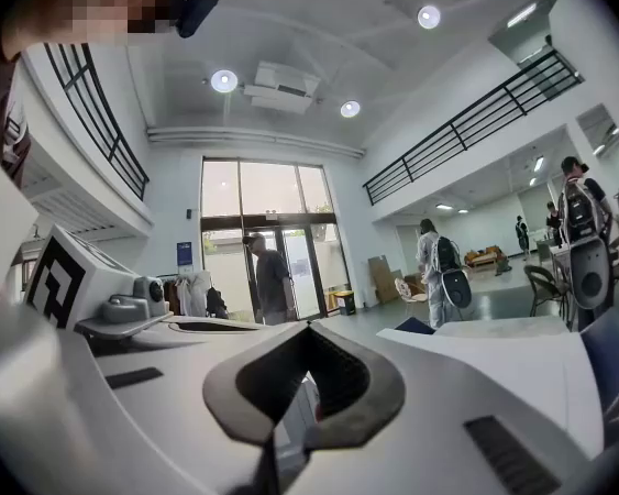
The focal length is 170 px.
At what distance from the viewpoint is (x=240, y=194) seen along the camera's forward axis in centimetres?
386.8

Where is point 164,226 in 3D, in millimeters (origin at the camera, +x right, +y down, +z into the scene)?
(-2976, -423, 2771)

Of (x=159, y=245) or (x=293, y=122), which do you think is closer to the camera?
(x=159, y=245)

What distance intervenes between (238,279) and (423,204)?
209.48 inches

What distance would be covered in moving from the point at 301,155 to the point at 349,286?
4.13 m

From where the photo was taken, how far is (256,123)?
374.9 centimetres

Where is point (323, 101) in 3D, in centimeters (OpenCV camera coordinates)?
(37.1, -397.4, 363.3)

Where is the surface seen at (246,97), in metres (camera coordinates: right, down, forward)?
(-1.557, -3.658, 3.075)

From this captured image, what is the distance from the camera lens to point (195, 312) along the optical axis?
2473mm

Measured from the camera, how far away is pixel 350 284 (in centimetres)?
457.6

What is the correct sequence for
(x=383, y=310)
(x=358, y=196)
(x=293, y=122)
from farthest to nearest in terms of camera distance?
(x=358, y=196), (x=293, y=122), (x=383, y=310)

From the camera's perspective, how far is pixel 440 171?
9.906ft

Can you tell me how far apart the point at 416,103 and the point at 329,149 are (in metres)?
2.85

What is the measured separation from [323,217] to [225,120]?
366.4 cm

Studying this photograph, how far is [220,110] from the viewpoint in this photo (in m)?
3.24

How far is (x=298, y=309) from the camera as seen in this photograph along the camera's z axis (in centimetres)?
389.2

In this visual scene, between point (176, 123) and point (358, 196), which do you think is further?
point (358, 196)

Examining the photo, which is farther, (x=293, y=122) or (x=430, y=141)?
(x=293, y=122)

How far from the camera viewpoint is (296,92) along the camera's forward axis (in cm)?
270.3

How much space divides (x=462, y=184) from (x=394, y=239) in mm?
2711

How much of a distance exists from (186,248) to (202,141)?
105.39 inches

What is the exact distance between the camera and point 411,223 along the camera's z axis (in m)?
5.39

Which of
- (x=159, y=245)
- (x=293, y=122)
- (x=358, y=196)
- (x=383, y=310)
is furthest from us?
(x=358, y=196)
